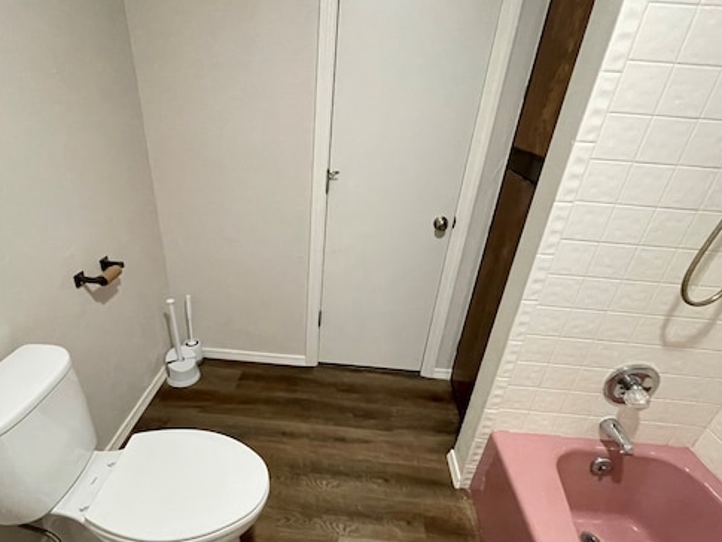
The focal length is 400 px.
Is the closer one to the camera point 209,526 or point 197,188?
point 209,526

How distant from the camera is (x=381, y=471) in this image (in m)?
1.57

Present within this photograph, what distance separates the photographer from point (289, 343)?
2060 millimetres

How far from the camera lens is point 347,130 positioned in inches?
65.4

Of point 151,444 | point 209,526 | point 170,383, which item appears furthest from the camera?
point 170,383

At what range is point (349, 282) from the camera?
1935mm

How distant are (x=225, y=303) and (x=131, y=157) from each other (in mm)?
773

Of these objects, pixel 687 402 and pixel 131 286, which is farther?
pixel 131 286

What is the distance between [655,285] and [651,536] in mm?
885

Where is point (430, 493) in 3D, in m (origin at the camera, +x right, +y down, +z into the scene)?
(0.26, 0.86, 1.51)

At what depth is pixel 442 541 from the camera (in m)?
1.34

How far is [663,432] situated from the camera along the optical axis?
1363 millimetres

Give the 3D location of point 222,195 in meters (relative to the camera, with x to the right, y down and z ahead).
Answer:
(-0.62, -0.33, 1.76)

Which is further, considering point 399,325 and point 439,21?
point 399,325

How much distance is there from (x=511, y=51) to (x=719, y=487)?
1.55m

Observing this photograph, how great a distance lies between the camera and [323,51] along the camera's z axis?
5.04ft

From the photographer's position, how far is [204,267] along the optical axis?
189 centimetres

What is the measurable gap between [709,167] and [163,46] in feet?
5.75

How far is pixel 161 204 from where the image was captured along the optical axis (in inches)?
69.4

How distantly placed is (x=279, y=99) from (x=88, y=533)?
159 cm

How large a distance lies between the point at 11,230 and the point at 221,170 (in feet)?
2.81

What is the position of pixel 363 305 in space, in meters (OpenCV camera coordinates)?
(0.00, 0.18, 1.99)

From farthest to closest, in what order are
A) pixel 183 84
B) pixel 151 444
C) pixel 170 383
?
pixel 170 383
pixel 183 84
pixel 151 444
